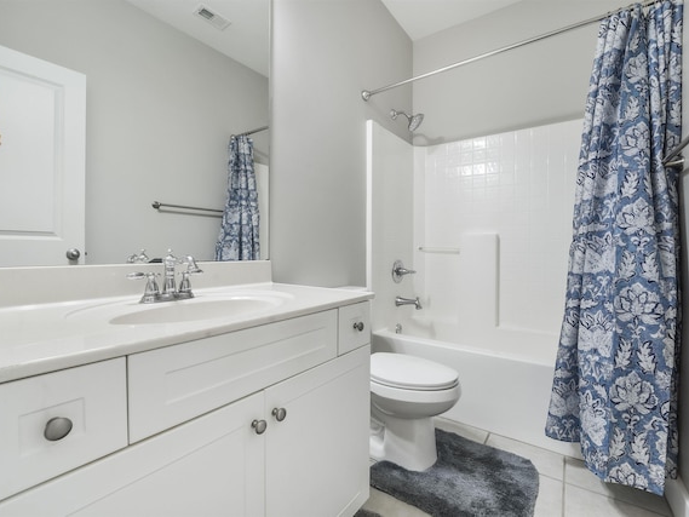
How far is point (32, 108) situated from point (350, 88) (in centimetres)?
142

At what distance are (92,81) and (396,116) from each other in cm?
177

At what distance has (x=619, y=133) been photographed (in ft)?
3.85

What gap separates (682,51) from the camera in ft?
3.71

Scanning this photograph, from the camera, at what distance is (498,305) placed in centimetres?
214

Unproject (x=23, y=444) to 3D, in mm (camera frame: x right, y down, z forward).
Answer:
(-422, 246, 449)

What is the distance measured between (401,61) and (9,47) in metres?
2.17

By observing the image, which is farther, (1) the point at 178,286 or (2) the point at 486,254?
(2) the point at 486,254

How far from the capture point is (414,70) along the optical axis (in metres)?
2.51

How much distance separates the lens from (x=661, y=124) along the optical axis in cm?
112

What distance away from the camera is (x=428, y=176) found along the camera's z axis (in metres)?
2.46

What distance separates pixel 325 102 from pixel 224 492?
1.63 metres

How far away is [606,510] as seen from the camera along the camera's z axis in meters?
1.14

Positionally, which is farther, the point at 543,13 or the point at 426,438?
the point at 543,13

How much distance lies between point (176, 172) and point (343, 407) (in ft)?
3.14

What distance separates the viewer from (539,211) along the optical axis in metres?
2.01

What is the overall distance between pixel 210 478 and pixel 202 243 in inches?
30.9

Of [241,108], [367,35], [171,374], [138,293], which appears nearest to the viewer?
[171,374]

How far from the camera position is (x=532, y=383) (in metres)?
1.50

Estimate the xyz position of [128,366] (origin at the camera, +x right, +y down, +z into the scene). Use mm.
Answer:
(-343, 172, 538)

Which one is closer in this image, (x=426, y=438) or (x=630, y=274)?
(x=630, y=274)

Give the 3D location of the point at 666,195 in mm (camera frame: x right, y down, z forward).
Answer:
(1115, -218, 1087)

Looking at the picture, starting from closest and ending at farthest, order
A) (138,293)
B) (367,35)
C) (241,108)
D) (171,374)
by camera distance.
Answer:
(171,374) < (138,293) < (241,108) < (367,35)
